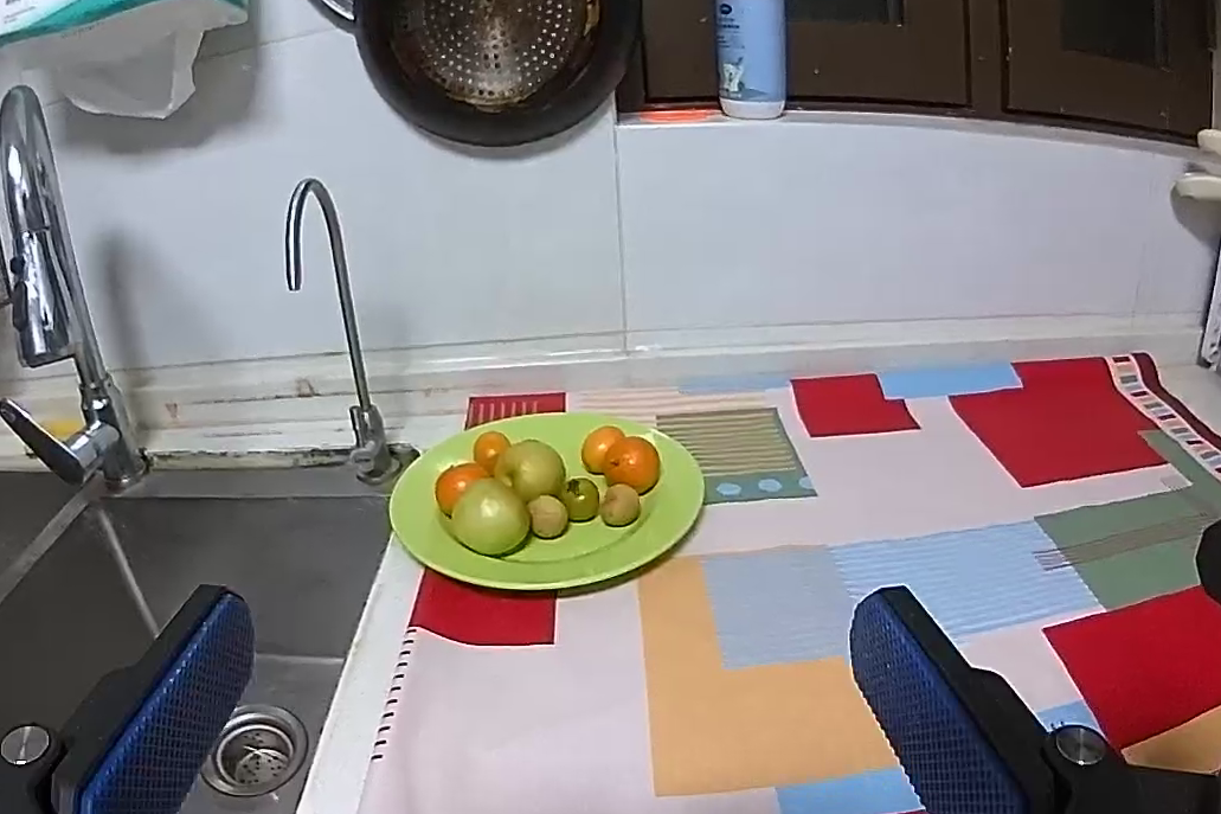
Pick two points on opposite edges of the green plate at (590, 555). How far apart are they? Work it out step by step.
True size ≈ 21.7 cm
Edge pixels: (391, 501), (702, 501)
Size in the image = 702 - 391 = 311 px
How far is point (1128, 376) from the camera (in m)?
0.586
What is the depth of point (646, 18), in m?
0.600
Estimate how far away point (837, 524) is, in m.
0.465
